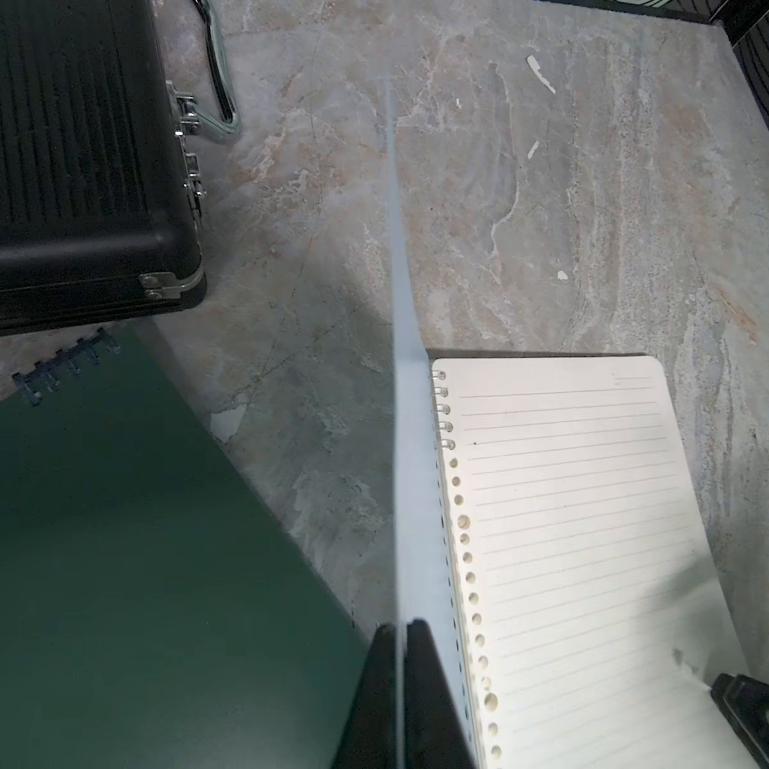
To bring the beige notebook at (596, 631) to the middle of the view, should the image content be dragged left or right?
left
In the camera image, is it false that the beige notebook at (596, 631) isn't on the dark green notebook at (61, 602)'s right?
yes
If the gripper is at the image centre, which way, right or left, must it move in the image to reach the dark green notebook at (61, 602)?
left
